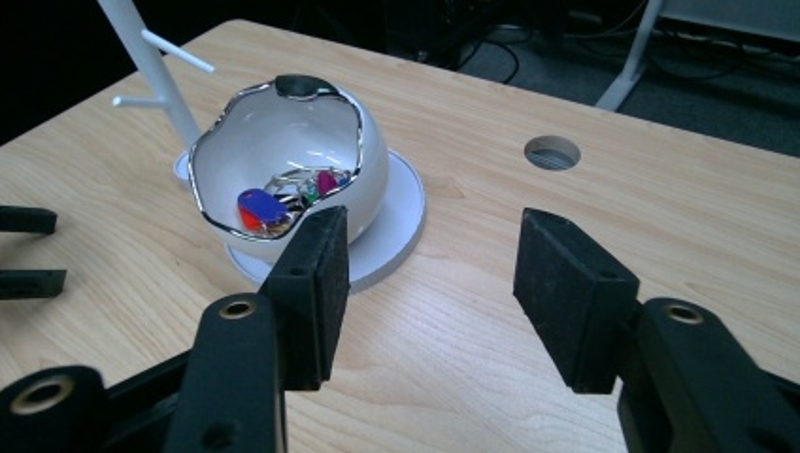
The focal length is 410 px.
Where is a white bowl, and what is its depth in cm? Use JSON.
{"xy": [293, 125], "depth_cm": 32.8}
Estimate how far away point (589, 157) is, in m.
0.370
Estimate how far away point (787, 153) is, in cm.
125.6
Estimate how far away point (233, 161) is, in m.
0.314
